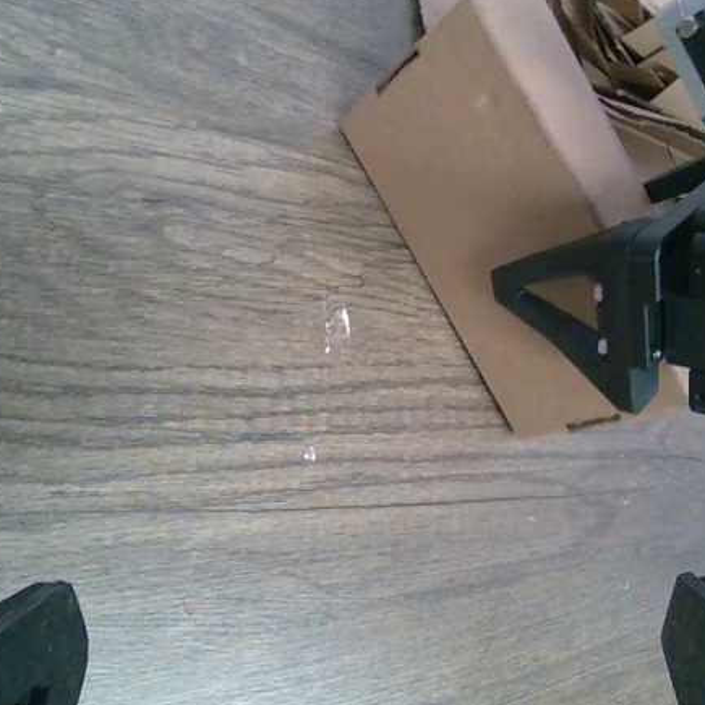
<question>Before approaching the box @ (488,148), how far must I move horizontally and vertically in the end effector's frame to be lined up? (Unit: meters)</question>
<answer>Right by 0.046 m, up by 0.051 m</answer>
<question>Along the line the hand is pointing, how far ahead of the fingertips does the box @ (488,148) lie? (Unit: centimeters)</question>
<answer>Roughly 19.8 cm</answer>
